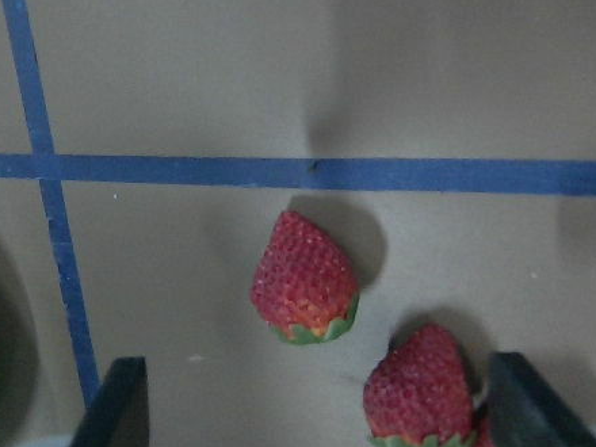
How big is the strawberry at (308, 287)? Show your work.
Physical size ≈ 3.2 cm
Edges: (286, 340), (329, 237)
Size in the image = √((329 - 286)² + (340 - 237)²) = 112 px
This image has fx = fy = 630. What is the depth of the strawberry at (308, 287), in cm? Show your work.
Depth = focal length × physical size / size in the image = 630 × 3.2 / 112 = 18.0 cm
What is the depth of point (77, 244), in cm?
23.2
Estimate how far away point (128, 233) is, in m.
0.223
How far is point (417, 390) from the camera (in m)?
0.175
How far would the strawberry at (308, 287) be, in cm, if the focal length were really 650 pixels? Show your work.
Depth = focal length × physical size / size in the image = 650 × 3.2 / 112 = 18.6 cm
